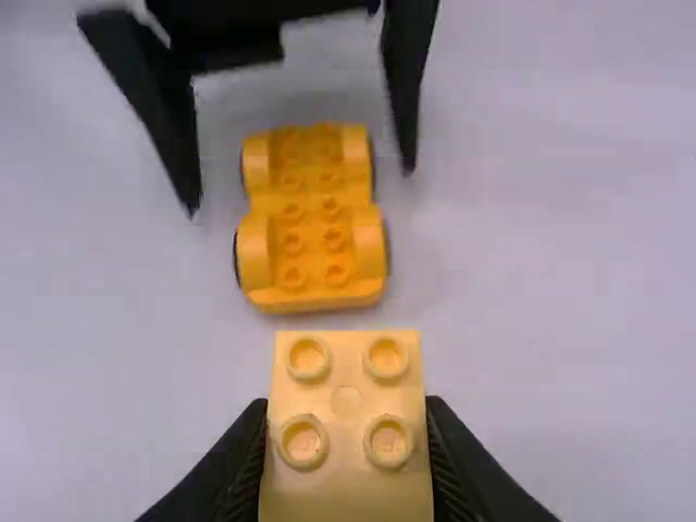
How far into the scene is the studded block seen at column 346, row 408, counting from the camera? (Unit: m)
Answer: 0.086 meters or so.
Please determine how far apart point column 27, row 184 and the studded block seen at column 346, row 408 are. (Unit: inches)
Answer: Straight line: 9.0 inches.
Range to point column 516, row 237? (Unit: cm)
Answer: Roughly 19.4 centimeters.
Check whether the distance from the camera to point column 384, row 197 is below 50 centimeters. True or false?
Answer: true
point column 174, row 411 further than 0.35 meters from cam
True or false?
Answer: false
